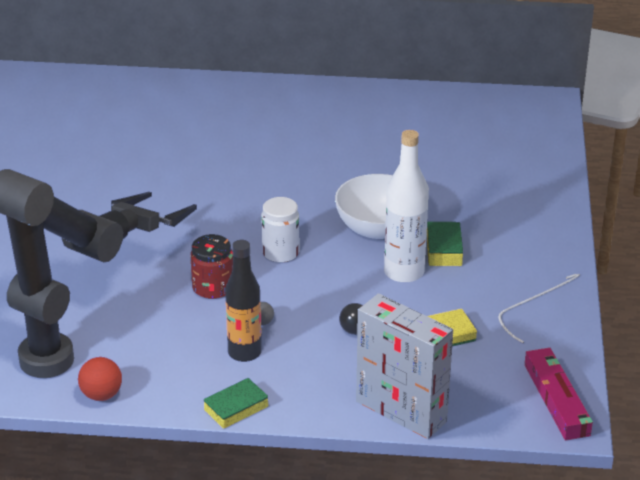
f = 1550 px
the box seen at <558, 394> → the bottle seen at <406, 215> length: 0.44 meters
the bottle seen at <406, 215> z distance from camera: 2.79 meters
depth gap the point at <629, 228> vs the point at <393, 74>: 0.59 meters
